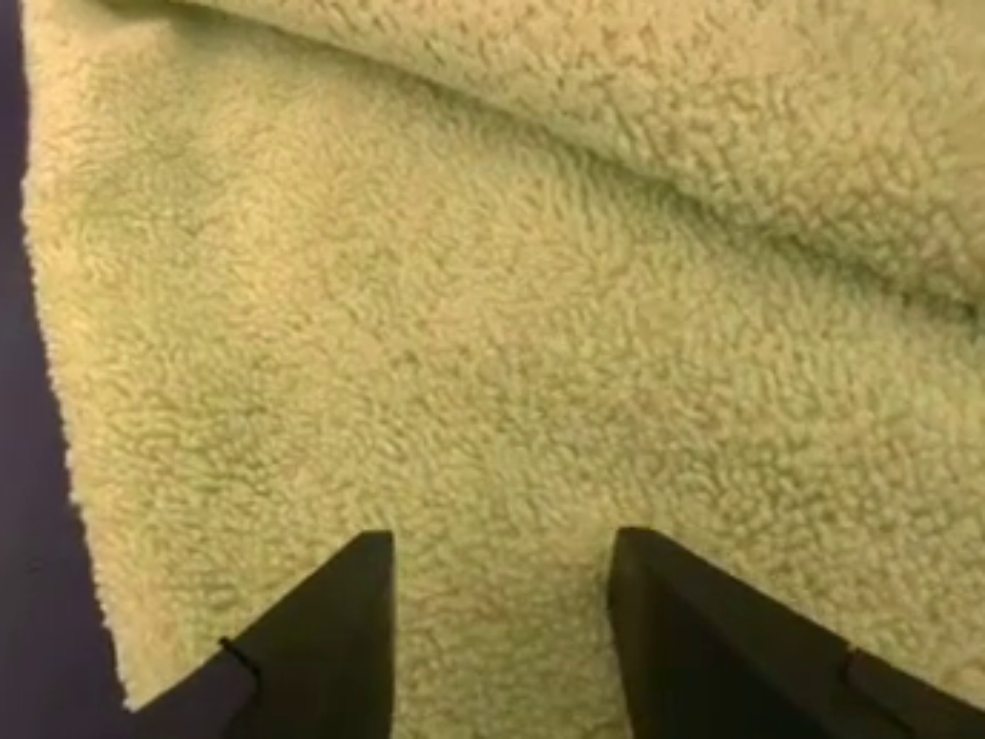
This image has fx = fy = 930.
Does the hand have to go higher or lower in its camera image to point at the towel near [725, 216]?
Up.
Report the distance the towel lies ahead of the fingertips along the gripper's heading. I need it in cm.
2.6 cm.
I'm aiming for the towel: left or right from here?
Right.
